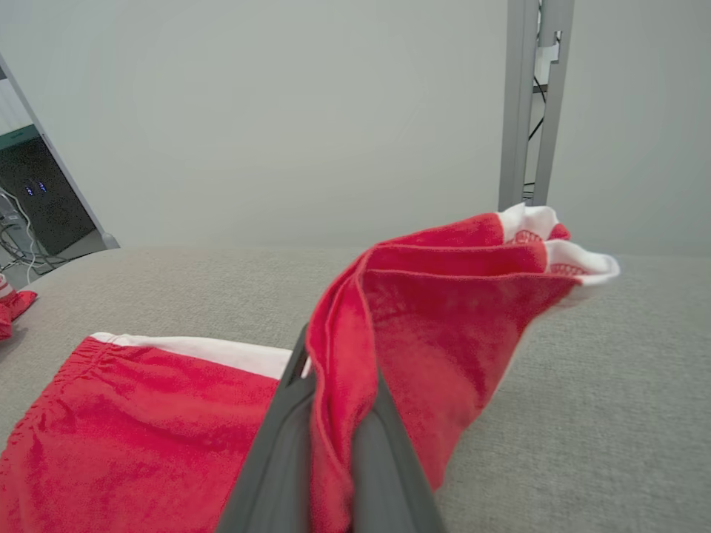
Operator: What's the camera-distance offset of the spot at pixel (245, 36) beyond the spot at pixel (280, 292)? I need it in inches. Number only.
Robot: 8.1
Operator: Range to the spot at pixel (438, 213)? I need it in inches. Number only.
Robot: 23.8
Operator: Need the farther of the spot at pixel (322, 57) and the spot at pixel (584, 412) from the camera.
Robot: spot at pixel (322, 57)
Operator: Please give distance of the spot at pixel (609, 446) from the spot at pixel (280, 292). I need it in inches. Number only.
Robot: 9.5
Operator: dist the spot at pixel (584, 412) to the spot at pixel (438, 213)? I need it in inches. Number only.
Robot: 17.5
Operator: From the camera's point of view, is the spot at pixel (609, 446) more than 9 in away? (Y/N)
Robot: N
